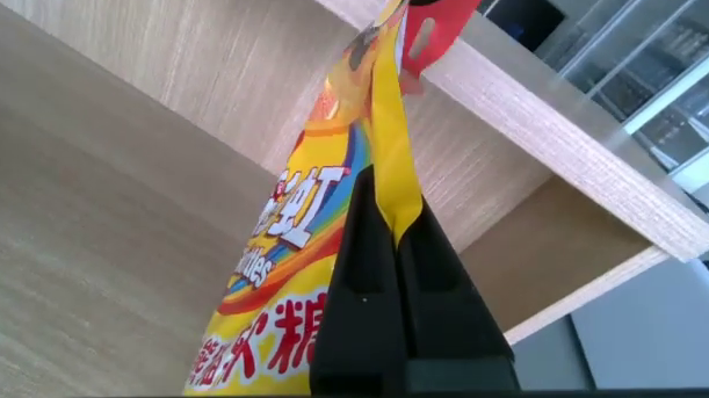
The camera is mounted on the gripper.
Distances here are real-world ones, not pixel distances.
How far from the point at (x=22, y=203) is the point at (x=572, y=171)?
The point at (x=572, y=171) and the point at (x=22, y=203) sit about 38 cm from each other.

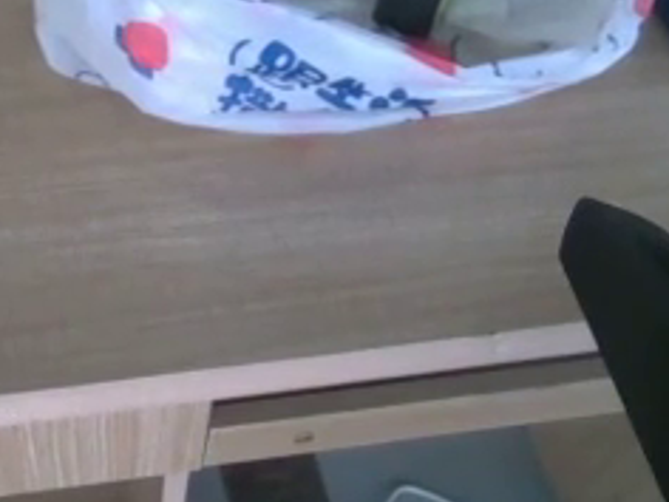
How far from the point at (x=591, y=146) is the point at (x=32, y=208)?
The point at (x=32, y=208) and the point at (x=591, y=146) sit about 28 cm from each other.

